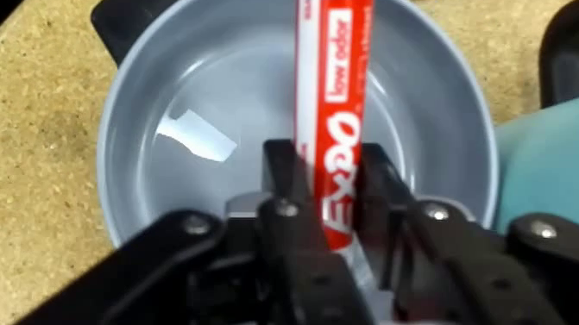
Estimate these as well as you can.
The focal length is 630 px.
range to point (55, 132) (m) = 0.25
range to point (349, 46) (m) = 0.16
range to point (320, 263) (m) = 0.11
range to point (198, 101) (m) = 0.23
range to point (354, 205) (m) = 0.17
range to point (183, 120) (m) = 0.23
